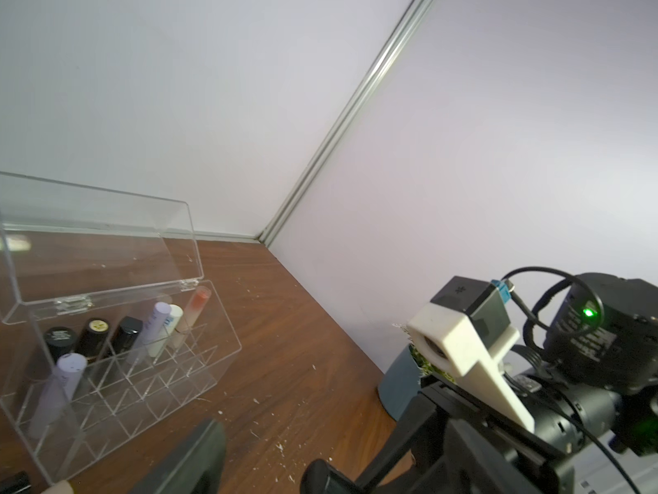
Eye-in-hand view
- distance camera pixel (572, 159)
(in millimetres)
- About 580 millimetres.
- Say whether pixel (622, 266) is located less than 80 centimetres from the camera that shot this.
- Yes.
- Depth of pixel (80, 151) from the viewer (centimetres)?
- About 38.8 centimetres.
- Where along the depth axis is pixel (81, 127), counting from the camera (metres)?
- About 0.374 metres.
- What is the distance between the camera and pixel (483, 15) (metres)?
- About 0.660 metres.
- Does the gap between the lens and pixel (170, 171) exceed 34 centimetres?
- Yes.
